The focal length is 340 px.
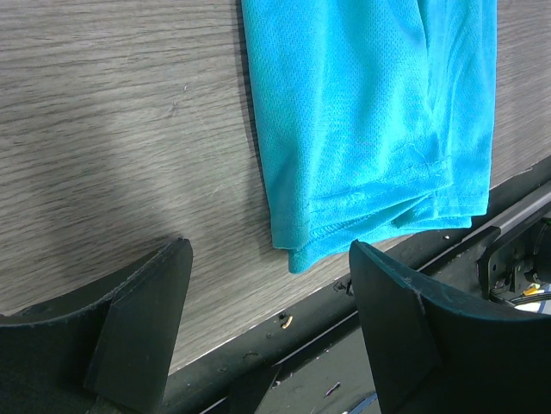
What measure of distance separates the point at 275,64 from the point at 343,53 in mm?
46

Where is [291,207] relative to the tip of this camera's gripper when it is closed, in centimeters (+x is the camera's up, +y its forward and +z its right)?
(1.9, 1.7, 1.1)

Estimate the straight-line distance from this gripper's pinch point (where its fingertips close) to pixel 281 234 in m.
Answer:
0.023

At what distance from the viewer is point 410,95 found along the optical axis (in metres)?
0.192

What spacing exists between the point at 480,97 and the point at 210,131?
8.04 inches

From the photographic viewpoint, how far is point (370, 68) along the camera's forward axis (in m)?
0.177

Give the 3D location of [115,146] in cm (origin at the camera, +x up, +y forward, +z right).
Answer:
(2.5, 13.2, -6.3)

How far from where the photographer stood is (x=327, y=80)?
0.561 feet

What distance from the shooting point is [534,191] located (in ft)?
1.259

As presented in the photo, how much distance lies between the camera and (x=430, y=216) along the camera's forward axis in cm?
22.3

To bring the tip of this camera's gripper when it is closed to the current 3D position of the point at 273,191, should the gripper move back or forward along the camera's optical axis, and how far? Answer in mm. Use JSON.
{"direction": "forward", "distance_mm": 20}

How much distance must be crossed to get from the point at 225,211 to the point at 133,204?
0.137ft

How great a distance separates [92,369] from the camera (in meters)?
0.070

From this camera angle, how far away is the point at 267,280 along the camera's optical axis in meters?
0.181

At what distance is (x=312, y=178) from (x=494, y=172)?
0.717ft

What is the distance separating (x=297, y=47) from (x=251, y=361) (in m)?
0.177

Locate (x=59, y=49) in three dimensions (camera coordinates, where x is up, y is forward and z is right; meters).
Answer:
(0.056, 0.118, -0.077)

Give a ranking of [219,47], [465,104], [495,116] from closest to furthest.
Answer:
[219,47] < [465,104] < [495,116]

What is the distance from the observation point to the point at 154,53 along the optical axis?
13.5 centimetres

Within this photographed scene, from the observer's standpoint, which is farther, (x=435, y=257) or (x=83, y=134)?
(x=435, y=257)

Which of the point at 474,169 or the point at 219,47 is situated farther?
the point at 474,169

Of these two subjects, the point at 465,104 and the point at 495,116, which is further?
the point at 495,116

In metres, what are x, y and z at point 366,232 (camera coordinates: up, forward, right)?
(-0.014, 0.199, 0.053)

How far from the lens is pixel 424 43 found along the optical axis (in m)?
0.194

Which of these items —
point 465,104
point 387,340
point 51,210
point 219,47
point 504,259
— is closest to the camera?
point 387,340

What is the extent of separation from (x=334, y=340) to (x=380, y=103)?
15.0 cm

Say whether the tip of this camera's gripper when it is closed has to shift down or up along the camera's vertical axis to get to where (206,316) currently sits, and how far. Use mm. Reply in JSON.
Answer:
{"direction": "down", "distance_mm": 34}
